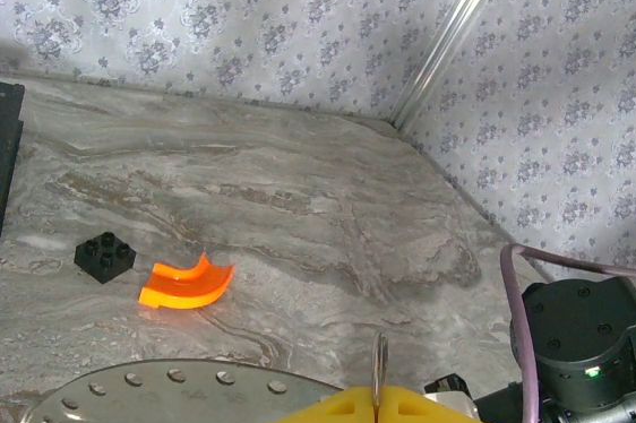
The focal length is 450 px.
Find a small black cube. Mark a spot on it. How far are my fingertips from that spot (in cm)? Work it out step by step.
Where the fingertips would meet: at (373, 414), depth ~ 9.3 cm
Small black cube: at (104, 257), depth ~ 35.3 cm
Ahead = object depth - fingertip depth = 35.3 - 9.3 = 26.0 cm
Right of the fingertips ~ -21.2 cm
Down from the fingertips ~ -2.7 cm
Straight-line distance = sqrt(ahead**2 + right**2 + down**2) = sqrt(26.0**2 + (-21.2)**2 + (-2.7)**2) = 33.7 cm
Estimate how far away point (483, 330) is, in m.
0.563
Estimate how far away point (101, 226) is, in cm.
39.6
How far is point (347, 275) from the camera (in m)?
0.513
